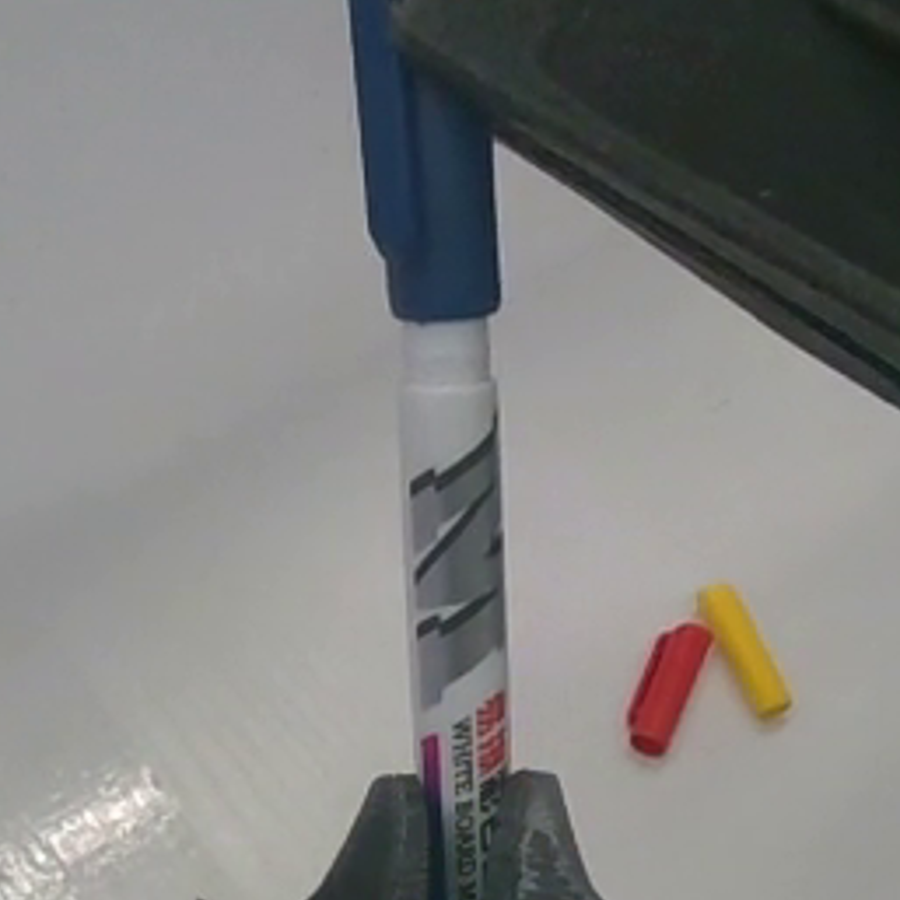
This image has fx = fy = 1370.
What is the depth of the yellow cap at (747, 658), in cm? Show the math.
Physical size ~ 4.5 cm
Opposite edges: (709, 585), (780, 719)
Apparent size = sqrt((780 - 709)**2 + (719 - 585)**2) = 152 px
Depth = focal length * physical size / apparent size = 1370 * 4.5 / 152 = 40.6 cm
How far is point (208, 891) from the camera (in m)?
0.327
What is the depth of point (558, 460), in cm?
42.9
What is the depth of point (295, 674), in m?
0.365
